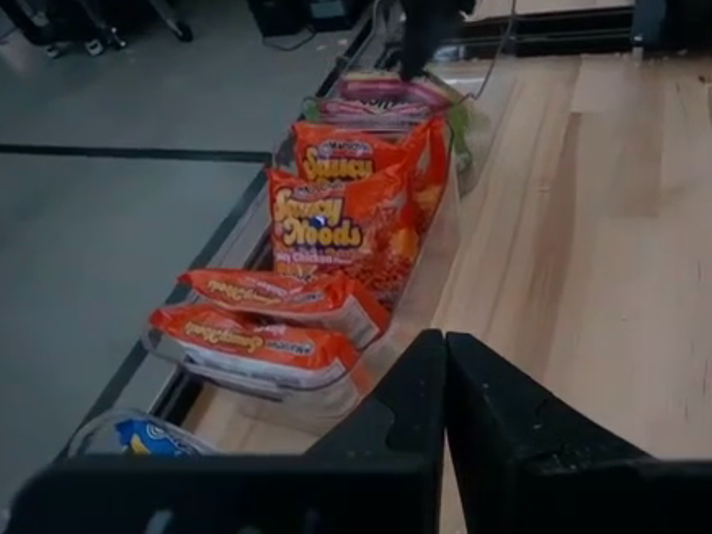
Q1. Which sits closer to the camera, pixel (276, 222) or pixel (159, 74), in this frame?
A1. Pixel (276, 222), by the look of it.

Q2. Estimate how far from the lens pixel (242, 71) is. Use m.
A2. Somewhere near 2.9 m.

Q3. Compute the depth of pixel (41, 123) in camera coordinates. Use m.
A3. Somewhere near 3.2 m.

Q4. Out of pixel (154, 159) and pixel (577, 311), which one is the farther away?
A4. Pixel (154, 159) is the more distant one.

